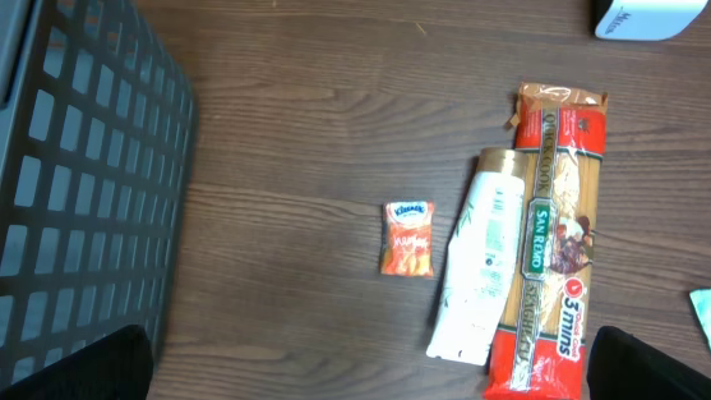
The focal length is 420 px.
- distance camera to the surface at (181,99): 16.1 inches
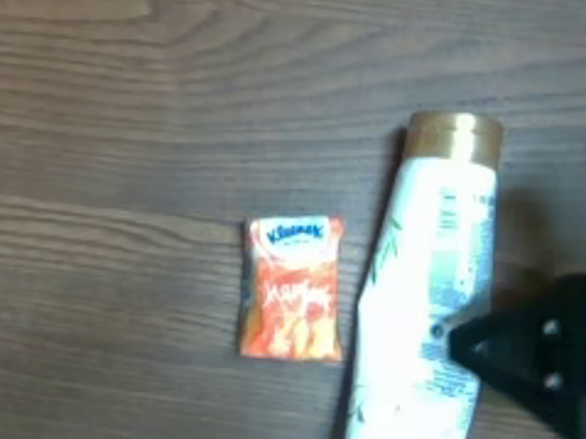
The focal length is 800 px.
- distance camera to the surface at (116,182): 17.3 inches
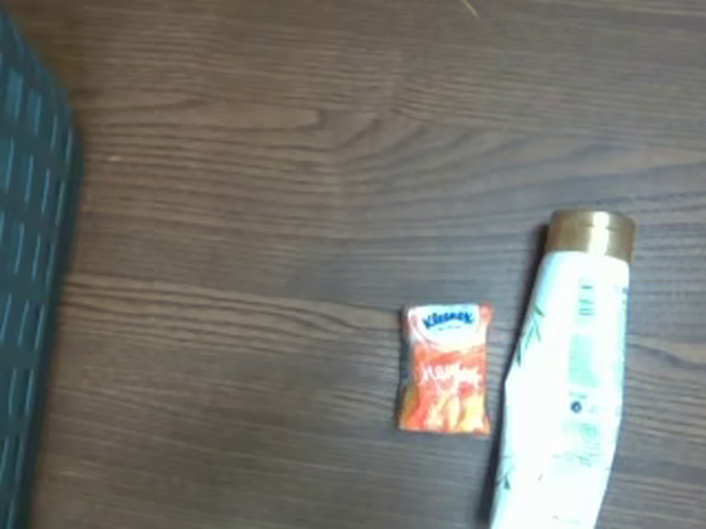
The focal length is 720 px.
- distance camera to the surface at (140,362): 17.5 inches
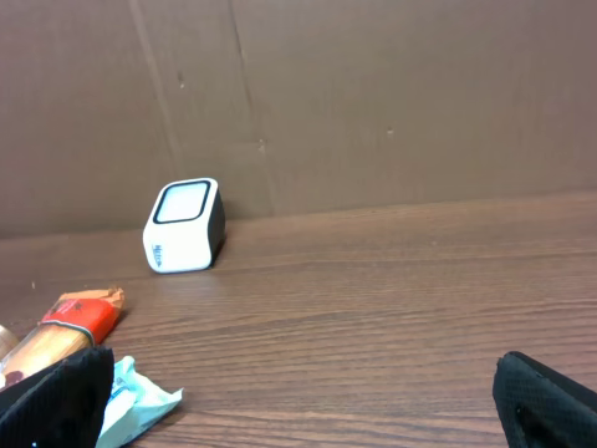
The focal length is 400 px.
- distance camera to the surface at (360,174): 24.3 inches
